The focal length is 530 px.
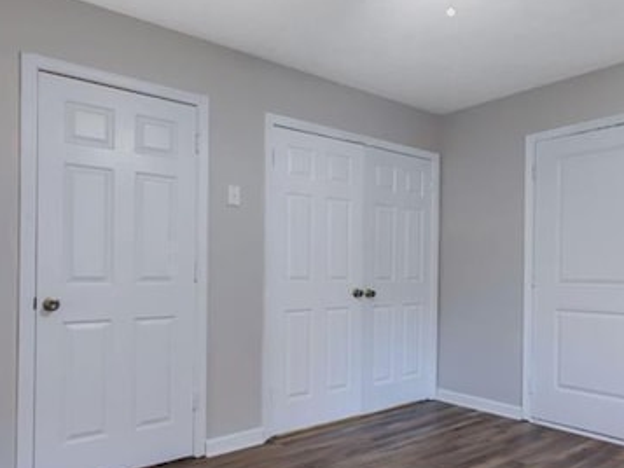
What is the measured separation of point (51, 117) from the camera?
2.85 metres

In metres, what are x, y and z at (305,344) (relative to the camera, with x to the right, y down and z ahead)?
(-0.03, 0.76, 3.64)

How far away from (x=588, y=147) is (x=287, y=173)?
78.3 inches

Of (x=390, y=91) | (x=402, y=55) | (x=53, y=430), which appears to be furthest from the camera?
(x=390, y=91)

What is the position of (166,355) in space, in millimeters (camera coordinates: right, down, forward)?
(-781, 683, 3079)

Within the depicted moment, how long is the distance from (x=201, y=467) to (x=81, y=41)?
2.29m

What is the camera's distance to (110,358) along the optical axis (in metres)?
2.93

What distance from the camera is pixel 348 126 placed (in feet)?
12.9

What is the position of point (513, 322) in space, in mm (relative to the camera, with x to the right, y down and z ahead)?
(1491, 653, 3717)

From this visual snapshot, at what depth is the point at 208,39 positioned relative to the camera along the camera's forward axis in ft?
10.9

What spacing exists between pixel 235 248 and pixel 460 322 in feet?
6.39

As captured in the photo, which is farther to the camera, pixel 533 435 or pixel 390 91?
pixel 390 91

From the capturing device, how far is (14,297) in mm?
2716

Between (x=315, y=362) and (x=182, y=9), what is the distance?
225cm

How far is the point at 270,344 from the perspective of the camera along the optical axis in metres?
3.45

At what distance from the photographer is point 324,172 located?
3.78m

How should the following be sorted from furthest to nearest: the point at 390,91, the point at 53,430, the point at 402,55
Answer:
the point at 390,91 → the point at 402,55 → the point at 53,430

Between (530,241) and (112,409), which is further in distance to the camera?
(530,241)

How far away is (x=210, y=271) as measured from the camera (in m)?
3.24

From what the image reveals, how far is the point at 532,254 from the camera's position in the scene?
3632mm

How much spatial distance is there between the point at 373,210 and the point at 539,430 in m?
1.98

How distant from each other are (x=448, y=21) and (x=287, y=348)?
2201 millimetres

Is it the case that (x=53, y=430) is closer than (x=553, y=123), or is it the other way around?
(x=53, y=430)
